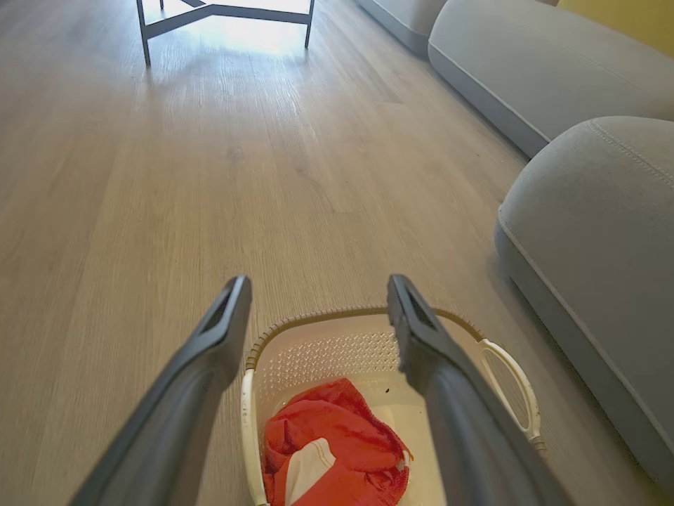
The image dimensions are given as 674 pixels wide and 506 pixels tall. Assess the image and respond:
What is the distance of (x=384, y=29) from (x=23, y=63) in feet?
5.428

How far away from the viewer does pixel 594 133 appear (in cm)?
51.1

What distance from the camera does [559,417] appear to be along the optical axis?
547 millimetres

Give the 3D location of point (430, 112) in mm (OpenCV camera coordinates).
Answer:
(340, -513, 1244)

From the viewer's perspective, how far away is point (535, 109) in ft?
3.382

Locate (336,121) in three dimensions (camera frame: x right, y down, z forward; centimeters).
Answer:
(-0.3, -41.1, 106.3)

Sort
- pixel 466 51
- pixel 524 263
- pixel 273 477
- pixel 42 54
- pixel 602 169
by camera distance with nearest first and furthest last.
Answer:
1. pixel 273 477
2. pixel 602 169
3. pixel 524 263
4. pixel 42 54
5. pixel 466 51

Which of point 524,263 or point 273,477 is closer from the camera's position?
point 273,477

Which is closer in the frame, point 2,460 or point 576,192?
point 2,460

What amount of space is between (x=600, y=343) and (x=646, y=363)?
0.060m

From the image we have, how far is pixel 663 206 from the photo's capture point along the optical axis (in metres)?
0.425

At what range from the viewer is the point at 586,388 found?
0.588 m

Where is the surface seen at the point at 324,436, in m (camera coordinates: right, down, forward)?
(-0.015, 0.216, 0.410)

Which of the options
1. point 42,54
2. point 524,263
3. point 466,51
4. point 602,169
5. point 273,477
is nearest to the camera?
point 273,477

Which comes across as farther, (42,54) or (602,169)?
(42,54)

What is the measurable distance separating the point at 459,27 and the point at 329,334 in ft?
4.617

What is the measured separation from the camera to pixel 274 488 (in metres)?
0.350

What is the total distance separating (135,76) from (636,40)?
165.4cm

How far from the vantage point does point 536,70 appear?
1.012 metres

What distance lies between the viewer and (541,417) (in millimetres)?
541

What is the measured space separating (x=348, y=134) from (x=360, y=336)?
2.418 ft

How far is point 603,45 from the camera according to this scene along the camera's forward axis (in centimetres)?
94.5

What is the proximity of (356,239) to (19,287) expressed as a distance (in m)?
0.587
